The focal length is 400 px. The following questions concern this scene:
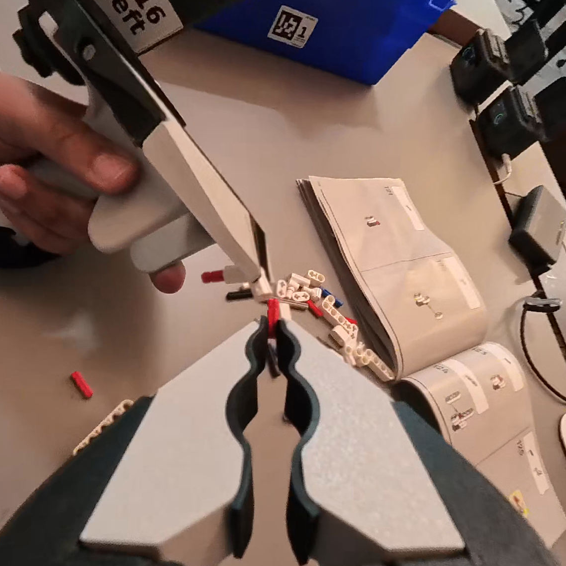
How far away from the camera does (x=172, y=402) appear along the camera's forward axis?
0.09 metres

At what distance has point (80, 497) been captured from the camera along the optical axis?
0.212ft

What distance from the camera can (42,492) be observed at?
6.5 cm

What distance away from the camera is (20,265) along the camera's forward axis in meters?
0.21

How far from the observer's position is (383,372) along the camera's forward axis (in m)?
0.30

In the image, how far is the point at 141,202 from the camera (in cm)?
17.0

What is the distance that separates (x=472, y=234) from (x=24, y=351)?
45.0 centimetres

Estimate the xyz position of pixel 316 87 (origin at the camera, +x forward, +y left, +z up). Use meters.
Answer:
(0.458, -0.034, 0.192)

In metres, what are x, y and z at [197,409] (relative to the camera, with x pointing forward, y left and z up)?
(0.087, 0.019, -0.029)

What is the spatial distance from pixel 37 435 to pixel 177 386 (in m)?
0.14

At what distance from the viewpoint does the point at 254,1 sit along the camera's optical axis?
1.291ft

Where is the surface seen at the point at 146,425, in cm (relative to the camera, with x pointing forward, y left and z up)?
(8.2, 3.0, -3.1)

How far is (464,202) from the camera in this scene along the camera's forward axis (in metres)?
0.50

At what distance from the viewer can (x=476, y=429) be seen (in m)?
0.30

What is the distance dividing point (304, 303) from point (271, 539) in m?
0.16
